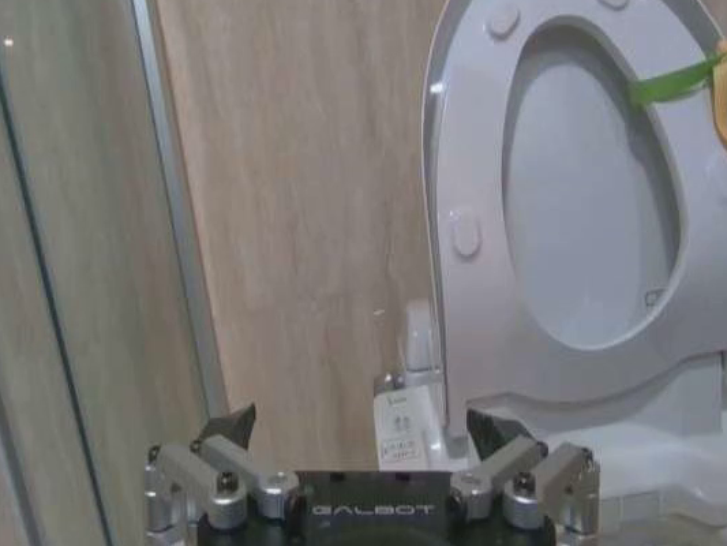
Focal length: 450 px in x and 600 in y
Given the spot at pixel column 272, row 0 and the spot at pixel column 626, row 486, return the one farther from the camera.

The spot at pixel column 272, row 0, by depth.

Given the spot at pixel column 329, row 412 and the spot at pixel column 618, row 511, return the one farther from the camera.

The spot at pixel column 329, row 412, by depth.

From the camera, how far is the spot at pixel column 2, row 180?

80.3 cm or so.

